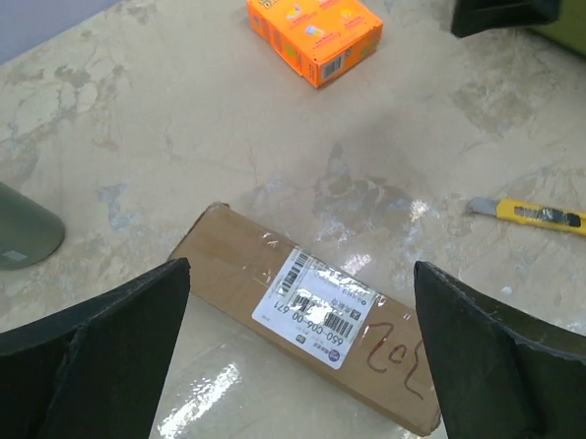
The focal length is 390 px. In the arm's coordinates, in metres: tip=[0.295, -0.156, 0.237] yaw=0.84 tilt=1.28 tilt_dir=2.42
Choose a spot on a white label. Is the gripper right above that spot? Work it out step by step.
White label: pixel (316, 306)
Going straight down, the gripper lands at: (312, 325)
Offset right in the image ≈ 0.004 m
Offset up in the image ≈ 0.014 m
Image right, in the arm's axes = (cos(yaw), sin(yaw)) = (cos(0.84), sin(0.84)) = (0.667, 0.745)
Image up, in the arm's axes = (-sin(yaw), cos(yaw)) = (-0.745, 0.667)
Move = offset right × image right + offset up × image up = 0.004 × (0.667, 0.745) + 0.014 × (-0.745, 0.667) = (-0.008, 0.012) m
Goal = tip + move = (0.295, -0.156) + (-0.008, 0.012) = (0.287, -0.144) m
Length of the move = √((-0.008)² + 0.012²) = 0.014 m
Lined up (within 0.02 m)? 0.014 < 0.02, so yes
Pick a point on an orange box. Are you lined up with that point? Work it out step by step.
Orange box: pixel (318, 28)
Going straight down, the gripper lands at: (312, 325)
Offset right in the image ≈ 0.004 m
Offset up in the image ≈ 0.333 m
Image right, in the arm's axes = (cos(yaw), sin(yaw)) = (cos(0.84), sin(0.84)) = (0.667, 0.745)
Image up, in the arm's axes = (-sin(yaw), cos(yaw)) = (-0.745, 0.667)
Move = offset right × image right + offset up × image up = 0.004 × (0.667, 0.745) + 0.333 × (-0.745, 0.667) = (-0.245, 0.225) m
Goal = tip + move = (0.295, -0.156) + (-0.245, 0.225) = (0.050, 0.069) m
Length of the move = √((-0.245)² + 0.225²) = 0.333 m
Lined up (within 0.02 m)? 0.333 ≥ 0.02, so no
